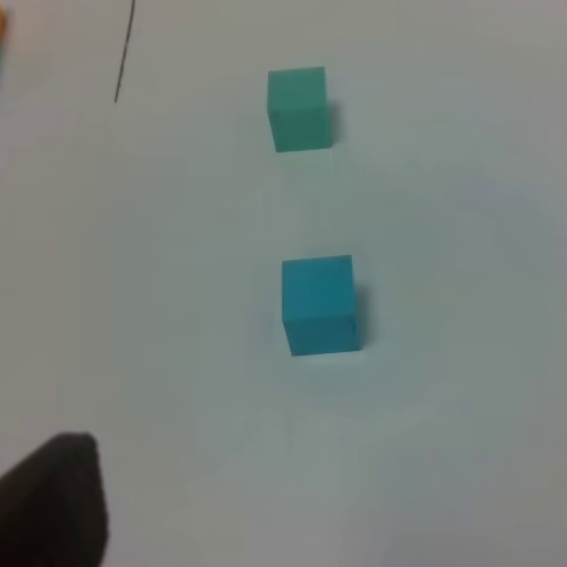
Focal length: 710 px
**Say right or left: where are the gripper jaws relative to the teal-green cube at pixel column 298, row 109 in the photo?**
right

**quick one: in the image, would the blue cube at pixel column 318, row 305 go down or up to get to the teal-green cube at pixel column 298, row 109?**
up

